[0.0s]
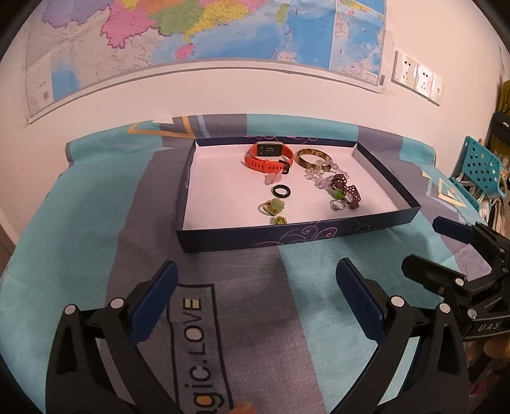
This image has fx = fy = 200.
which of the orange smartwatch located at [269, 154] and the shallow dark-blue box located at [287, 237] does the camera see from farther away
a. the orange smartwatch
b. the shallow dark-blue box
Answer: a.
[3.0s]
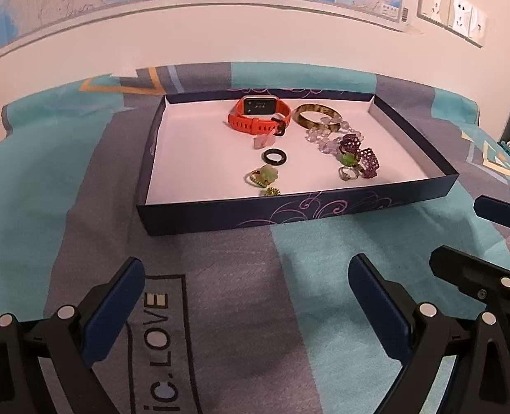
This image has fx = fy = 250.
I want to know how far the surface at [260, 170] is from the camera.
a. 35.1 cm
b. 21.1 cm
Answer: b.
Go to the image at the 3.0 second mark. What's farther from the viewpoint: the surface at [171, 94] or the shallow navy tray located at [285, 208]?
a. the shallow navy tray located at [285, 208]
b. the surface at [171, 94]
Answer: b.
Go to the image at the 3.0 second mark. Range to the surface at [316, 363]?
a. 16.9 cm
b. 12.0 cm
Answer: b.
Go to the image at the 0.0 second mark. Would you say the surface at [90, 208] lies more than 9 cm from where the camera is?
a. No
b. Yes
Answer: b.
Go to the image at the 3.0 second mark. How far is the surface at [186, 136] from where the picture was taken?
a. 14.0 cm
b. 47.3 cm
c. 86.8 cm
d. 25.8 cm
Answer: d.
